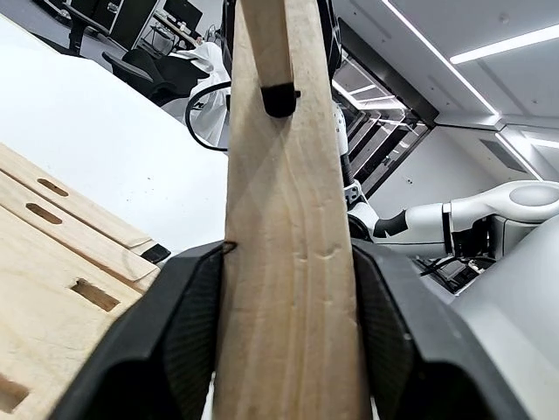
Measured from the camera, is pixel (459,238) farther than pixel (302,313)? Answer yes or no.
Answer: Yes.
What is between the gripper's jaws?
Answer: A piece of light wood
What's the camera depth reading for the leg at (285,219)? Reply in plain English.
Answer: 84 mm.
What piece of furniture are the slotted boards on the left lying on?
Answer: Table
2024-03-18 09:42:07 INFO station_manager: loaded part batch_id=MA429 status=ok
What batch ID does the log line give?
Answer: MA429
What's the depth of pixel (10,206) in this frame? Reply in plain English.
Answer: 226 mm from the camera.
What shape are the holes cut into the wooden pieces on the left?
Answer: Elongated slots
